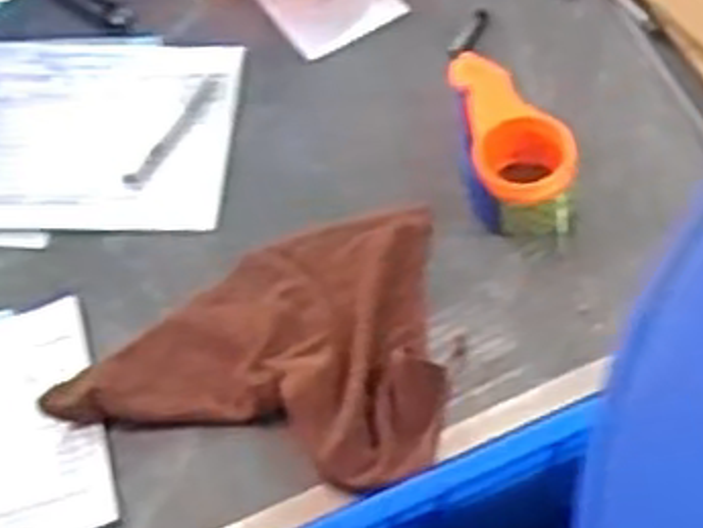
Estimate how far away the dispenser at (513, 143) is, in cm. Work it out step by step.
Endpoints: (482, 55), (515, 235)
True size ~ 15.2 cm
Apparent size = sqrt((515 - 482)**2 + (235 - 55)**2) = 183 px
Focal length ~ 1290 px
Depth = focal length * true size / apparent size = 1290 * 15.2 / 183 = 107.1 cm
